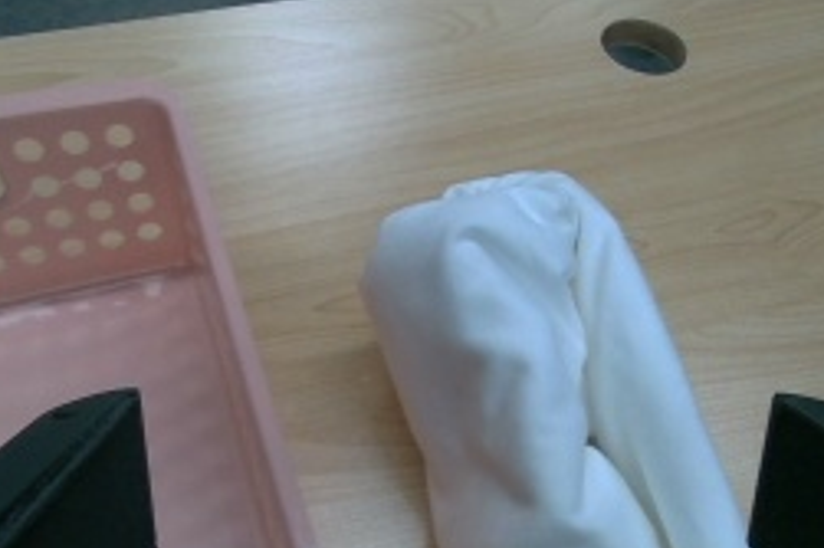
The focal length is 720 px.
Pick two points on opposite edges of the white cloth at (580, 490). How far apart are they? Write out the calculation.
Actual span ≈ 8.8 cm
Endpoints: (433, 530), (715, 454)
Span in the image = √((715 - 433)² + (530 - 454)²) = 292 px
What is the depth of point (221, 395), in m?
0.271
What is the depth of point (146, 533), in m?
0.095
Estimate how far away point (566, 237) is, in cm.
22.3
